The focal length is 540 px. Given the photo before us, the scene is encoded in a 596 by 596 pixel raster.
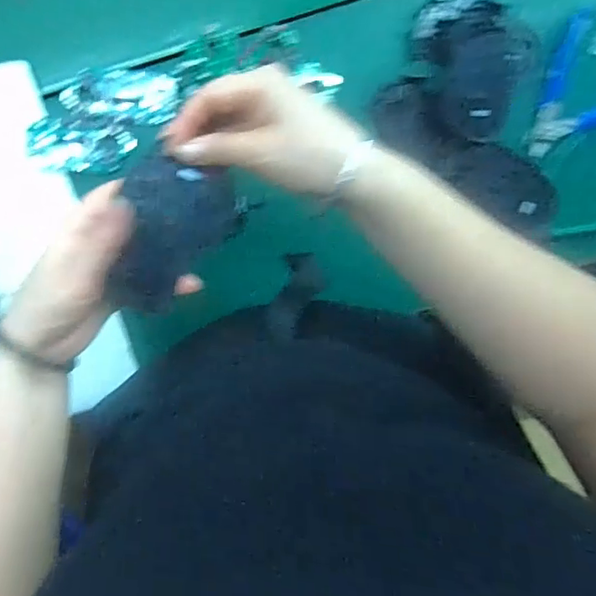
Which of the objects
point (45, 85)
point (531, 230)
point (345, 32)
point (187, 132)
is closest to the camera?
point (187, 132)

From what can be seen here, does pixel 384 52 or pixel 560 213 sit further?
pixel 560 213

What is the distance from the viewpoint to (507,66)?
53.1cm

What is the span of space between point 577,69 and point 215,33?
33.0 cm

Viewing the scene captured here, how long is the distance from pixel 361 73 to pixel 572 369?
1.020ft

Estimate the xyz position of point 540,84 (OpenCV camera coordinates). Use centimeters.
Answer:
(21.4, -19.9, 54.6)

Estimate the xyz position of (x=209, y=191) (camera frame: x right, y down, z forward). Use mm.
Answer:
(-85, -98, 487)

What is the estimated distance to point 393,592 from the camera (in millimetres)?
273

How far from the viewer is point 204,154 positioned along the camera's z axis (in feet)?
1.069

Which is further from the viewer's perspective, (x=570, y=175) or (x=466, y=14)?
(x=570, y=175)

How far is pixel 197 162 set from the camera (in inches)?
13.05

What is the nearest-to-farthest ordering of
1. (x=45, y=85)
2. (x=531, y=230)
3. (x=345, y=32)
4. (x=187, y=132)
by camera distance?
(x=187, y=132), (x=45, y=85), (x=345, y=32), (x=531, y=230)

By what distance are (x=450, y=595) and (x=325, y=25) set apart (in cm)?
44.9

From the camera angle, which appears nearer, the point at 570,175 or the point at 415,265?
the point at 415,265

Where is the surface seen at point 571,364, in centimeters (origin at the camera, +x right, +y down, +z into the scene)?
(14.2, 3.5, 33.2)

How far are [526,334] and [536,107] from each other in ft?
1.009

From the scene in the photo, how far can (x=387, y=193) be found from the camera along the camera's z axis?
320mm

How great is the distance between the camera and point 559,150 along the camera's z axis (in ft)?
1.821

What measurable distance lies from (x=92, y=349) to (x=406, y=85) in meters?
0.414

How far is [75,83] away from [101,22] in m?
0.062

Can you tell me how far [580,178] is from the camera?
56.9 centimetres

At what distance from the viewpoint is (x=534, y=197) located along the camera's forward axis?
1.815ft

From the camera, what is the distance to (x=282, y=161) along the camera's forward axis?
0.316 m
